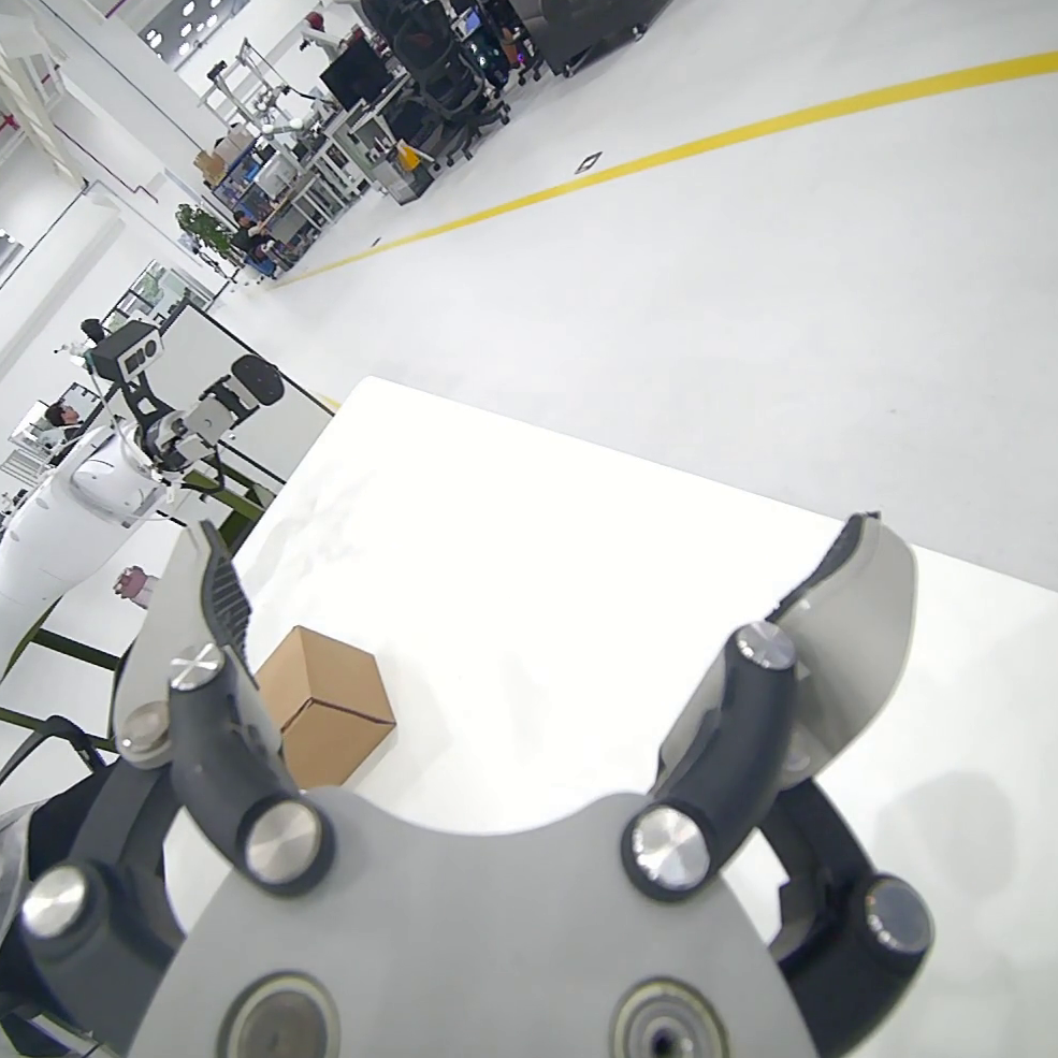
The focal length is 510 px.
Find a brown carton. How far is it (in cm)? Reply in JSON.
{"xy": [325, 699], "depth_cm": 36.1}
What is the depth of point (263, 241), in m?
4.778
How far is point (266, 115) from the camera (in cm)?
454.4
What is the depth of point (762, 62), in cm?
192.5
